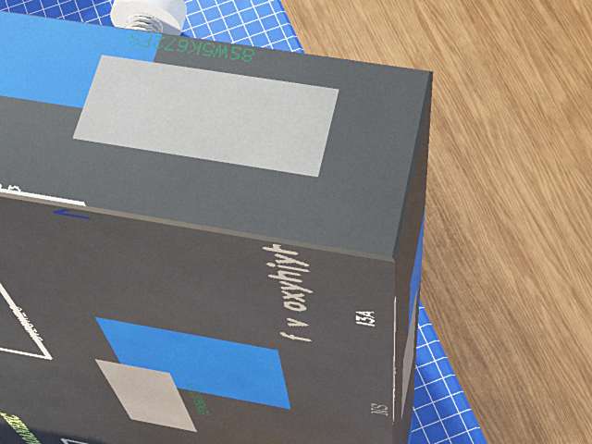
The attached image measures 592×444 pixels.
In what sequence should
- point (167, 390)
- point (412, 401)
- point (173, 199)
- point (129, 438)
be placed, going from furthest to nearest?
point (412, 401) → point (129, 438) → point (167, 390) → point (173, 199)

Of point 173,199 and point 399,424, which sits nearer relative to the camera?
point 173,199

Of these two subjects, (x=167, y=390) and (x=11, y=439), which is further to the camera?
(x=11, y=439)

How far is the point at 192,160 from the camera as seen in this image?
10.76 inches

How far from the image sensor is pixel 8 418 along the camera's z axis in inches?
17.92

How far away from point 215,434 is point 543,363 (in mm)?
952

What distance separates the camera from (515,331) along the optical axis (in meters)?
1.331

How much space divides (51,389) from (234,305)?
13.0 cm

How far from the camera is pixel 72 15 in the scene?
25.93 inches

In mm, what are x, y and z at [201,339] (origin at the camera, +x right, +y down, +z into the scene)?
(-26, 32, 329)

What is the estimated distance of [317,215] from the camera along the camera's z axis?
26.5 cm

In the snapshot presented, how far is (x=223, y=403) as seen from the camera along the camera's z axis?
378 millimetres

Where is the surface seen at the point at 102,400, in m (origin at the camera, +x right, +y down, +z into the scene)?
(-0.066, 0.061, 0.406)

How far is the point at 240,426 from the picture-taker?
397mm

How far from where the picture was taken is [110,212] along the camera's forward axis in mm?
269

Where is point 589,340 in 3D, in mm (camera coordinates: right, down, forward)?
(325, 131, 1320)

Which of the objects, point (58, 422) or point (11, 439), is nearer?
point (58, 422)

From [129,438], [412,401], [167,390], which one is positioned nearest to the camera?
[167,390]

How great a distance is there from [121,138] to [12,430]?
0.230 meters

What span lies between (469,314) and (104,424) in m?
0.951

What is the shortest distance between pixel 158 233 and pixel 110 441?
0.660 ft

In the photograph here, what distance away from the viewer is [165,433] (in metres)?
0.425

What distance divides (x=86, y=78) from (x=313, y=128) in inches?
2.23
